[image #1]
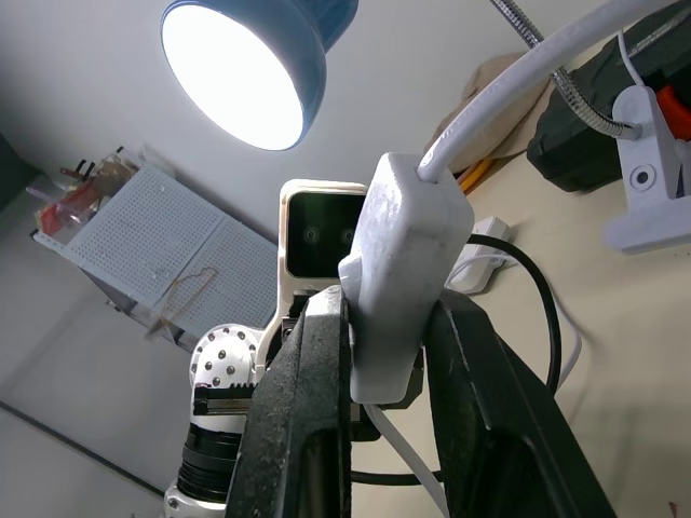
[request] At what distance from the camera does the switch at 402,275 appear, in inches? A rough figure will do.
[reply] 3 inches
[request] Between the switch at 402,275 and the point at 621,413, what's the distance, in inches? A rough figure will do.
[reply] 9 inches
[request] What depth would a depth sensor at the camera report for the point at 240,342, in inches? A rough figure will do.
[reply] 12 inches
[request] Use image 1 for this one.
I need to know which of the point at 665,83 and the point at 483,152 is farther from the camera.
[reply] The point at 483,152
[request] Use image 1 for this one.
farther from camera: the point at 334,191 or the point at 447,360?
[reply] The point at 334,191
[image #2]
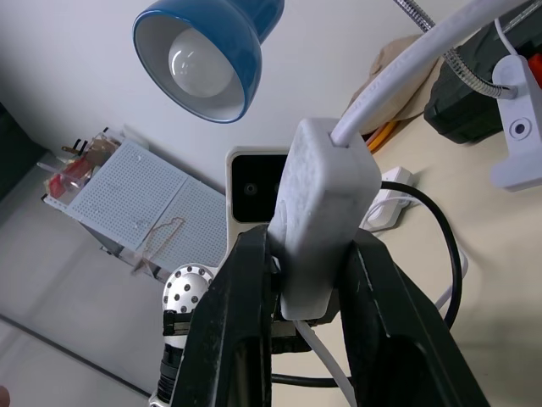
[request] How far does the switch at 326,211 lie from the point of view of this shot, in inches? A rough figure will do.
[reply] 3 inches
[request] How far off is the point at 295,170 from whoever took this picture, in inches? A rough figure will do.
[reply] 3 inches
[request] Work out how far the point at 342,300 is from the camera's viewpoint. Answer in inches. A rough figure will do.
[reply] 3 inches
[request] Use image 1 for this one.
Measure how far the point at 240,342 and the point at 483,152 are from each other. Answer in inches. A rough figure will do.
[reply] 18 inches
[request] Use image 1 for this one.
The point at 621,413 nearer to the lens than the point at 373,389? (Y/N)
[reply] N
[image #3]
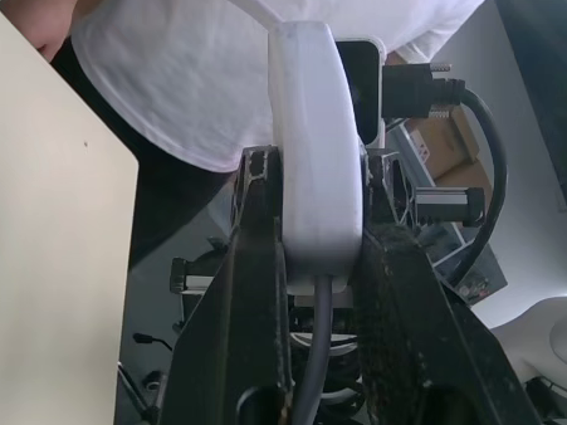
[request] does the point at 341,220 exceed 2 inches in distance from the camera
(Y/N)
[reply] Y
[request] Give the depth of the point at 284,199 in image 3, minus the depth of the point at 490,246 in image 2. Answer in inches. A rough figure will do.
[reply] -7 inches
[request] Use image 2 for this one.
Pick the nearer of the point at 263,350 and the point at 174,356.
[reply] The point at 263,350
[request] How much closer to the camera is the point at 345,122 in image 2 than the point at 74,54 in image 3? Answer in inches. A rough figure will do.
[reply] 24 inches
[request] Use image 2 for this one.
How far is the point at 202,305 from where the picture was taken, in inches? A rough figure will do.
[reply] 3 inches
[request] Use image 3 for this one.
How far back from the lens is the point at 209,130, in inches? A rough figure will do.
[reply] 28 inches
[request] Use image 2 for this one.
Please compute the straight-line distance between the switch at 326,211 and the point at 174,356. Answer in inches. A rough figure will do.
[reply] 12 inches
